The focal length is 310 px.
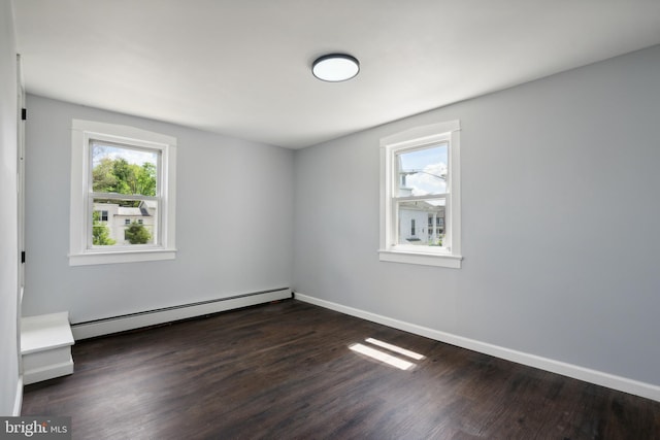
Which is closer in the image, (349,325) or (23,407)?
(23,407)

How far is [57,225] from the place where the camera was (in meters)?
3.37

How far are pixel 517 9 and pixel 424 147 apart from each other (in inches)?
77.1

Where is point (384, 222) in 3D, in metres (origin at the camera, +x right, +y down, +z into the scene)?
(0.73, 0.03, 4.16)

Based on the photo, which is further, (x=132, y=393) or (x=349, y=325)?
(x=349, y=325)

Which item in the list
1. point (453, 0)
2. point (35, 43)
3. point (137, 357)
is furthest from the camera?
point (137, 357)

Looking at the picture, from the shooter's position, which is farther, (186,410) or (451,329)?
(451,329)

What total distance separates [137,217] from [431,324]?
3912mm

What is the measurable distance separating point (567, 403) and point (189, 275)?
4310mm

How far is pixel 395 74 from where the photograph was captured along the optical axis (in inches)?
110

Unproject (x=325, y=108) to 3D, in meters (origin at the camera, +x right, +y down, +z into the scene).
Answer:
(-0.05, -1.30, 3.61)

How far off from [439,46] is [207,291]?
13.6 ft

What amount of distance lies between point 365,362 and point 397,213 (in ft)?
6.45

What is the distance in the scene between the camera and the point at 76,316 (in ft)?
11.4

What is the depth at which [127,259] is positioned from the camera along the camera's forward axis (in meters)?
3.83

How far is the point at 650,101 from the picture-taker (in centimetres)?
237

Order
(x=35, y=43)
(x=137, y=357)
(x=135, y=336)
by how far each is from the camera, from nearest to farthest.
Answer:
(x=35, y=43), (x=137, y=357), (x=135, y=336)

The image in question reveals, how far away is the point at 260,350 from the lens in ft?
10.6

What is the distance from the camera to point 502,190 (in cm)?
310

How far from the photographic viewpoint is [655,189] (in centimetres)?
233

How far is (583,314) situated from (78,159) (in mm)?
5269

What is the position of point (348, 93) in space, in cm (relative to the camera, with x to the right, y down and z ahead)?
(19, -131, 319)

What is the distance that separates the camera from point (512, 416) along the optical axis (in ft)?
7.04
